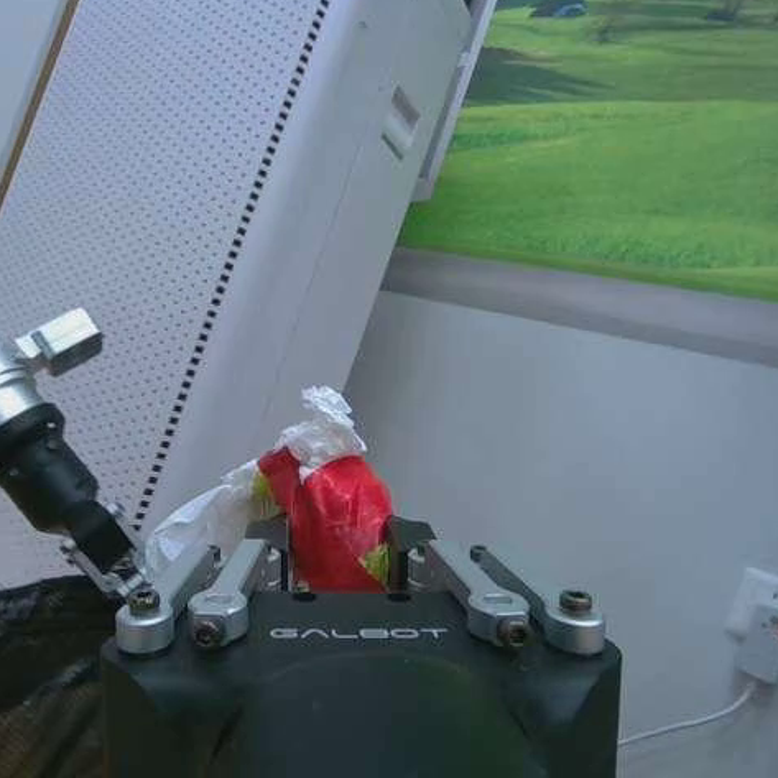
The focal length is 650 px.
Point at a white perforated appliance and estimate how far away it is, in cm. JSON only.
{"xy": [216, 173], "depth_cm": 75.3}
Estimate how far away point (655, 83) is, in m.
0.98
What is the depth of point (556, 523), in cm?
92.9
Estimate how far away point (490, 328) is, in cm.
104.6
